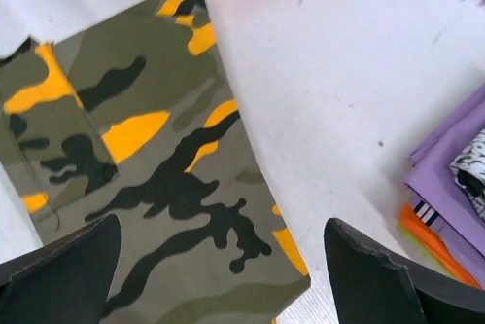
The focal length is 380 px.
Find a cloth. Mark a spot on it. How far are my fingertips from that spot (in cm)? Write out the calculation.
Where the fingertips would meet: at (221, 227), depth ~ 14.9 cm
Cloth: at (113, 120), depth ~ 38.1 cm
Ahead = object depth - fingertip depth = 38.1 - 14.9 = 23.2 cm
Right of the fingertips ~ -11.8 cm
Down from the fingertips ~ -8.1 cm
Total distance = sqrt(ahead**2 + right**2 + down**2) = sqrt(23.2**2 + (-11.8)**2 + (-8.1)**2) = 27.3 cm
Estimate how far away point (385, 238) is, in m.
0.400
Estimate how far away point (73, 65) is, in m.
0.382
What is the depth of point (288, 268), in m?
0.352
